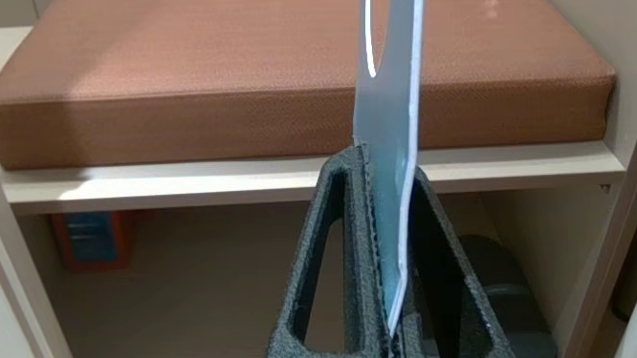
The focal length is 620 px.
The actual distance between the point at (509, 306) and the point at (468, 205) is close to 29.1 centimetres.
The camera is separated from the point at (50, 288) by 99.5 centimetres.
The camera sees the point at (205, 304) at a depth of 99.4 centimetres.
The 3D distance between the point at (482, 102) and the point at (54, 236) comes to 73.3 centimetres.
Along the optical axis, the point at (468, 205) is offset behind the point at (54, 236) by 16.3 centimetres.
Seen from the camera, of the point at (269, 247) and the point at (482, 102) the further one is the point at (269, 247).
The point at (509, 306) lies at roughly 92.9 centimetres from the camera.
